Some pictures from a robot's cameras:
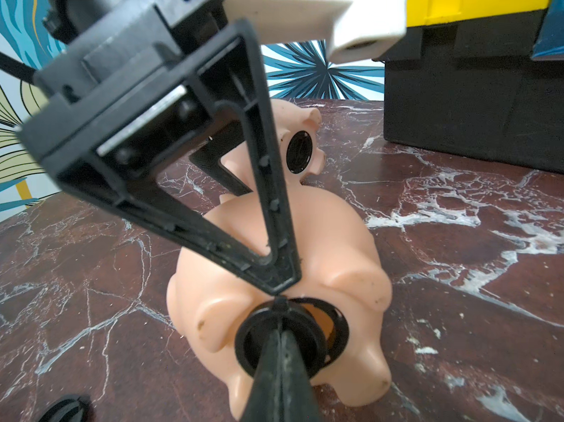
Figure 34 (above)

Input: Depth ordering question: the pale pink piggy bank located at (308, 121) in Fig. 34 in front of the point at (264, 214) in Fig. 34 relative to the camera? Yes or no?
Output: no
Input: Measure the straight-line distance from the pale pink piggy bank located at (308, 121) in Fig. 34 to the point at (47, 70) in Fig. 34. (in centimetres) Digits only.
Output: 21.3
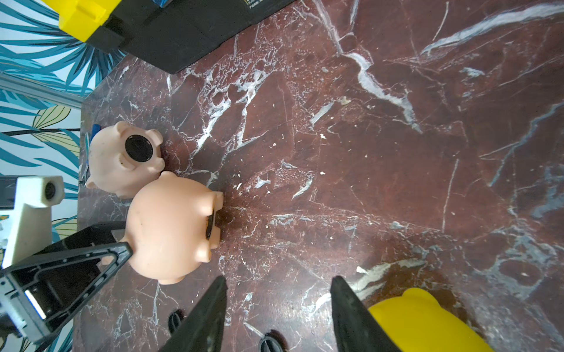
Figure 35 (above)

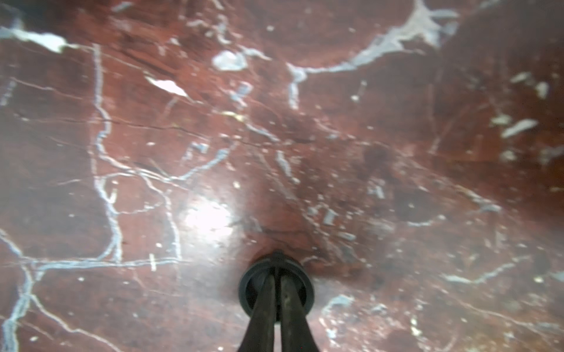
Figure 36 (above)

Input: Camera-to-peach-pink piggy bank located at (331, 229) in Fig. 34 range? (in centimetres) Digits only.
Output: 11.2
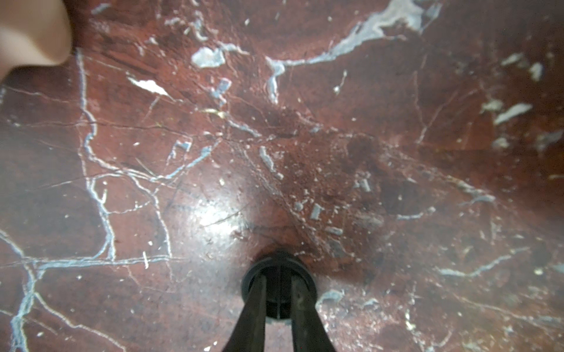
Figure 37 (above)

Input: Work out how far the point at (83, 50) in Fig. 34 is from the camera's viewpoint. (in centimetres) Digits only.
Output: 6.9
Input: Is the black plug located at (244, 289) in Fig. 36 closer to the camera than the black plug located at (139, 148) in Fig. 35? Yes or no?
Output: yes
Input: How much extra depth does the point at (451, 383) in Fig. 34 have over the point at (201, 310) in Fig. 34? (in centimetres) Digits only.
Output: 4.5
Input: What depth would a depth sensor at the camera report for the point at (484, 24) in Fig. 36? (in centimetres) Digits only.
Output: 7.3
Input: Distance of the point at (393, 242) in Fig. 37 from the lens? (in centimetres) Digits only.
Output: 9.0
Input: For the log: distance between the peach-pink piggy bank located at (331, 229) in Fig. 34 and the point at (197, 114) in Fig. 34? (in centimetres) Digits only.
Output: 7.4
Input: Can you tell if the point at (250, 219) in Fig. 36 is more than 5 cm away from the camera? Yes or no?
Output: yes
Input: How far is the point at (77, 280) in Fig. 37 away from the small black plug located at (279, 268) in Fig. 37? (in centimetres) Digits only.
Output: 11.3
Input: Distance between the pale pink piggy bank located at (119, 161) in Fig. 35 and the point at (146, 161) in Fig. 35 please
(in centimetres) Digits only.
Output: 4.3
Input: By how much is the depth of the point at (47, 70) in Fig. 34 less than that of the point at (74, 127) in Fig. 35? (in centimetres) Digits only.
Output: 60.3
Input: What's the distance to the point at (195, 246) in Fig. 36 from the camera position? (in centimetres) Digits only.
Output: 9.7
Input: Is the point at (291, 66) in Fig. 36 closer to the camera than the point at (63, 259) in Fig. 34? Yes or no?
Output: yes
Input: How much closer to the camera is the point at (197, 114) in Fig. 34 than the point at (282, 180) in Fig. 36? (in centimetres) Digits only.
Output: 2.3
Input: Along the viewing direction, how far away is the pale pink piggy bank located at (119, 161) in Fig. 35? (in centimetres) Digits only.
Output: 30.4
